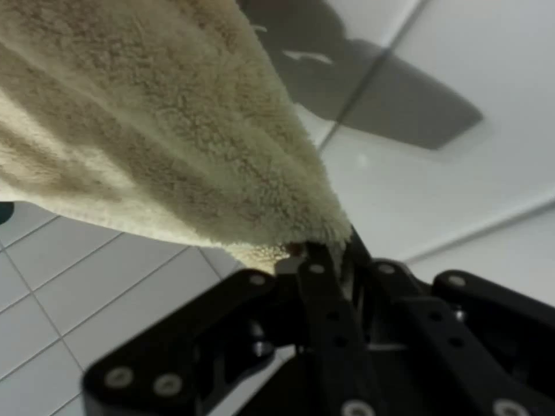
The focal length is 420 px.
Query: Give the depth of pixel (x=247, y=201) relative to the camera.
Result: 15 cm
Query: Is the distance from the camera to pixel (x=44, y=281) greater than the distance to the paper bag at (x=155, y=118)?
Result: I can't spot any paper bag.
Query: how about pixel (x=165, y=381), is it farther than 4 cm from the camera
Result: Yes
